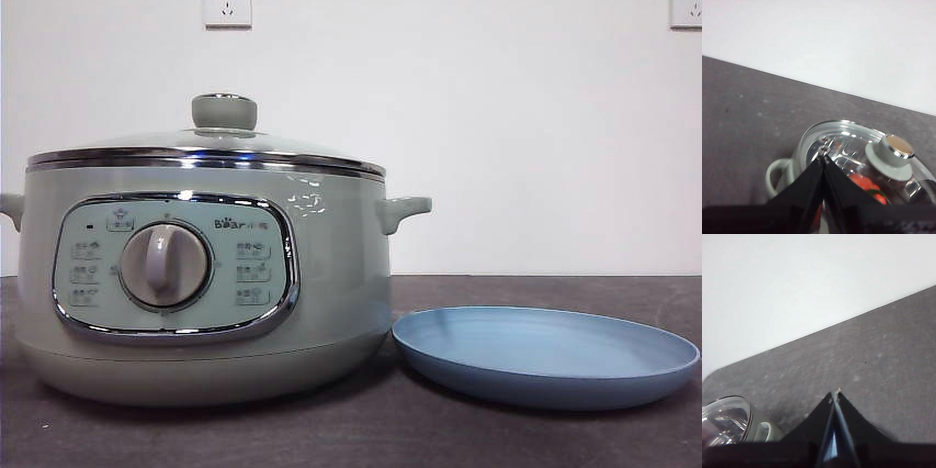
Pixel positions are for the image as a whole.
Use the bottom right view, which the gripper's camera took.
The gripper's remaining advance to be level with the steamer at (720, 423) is 27 cm.
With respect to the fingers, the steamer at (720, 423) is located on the left.
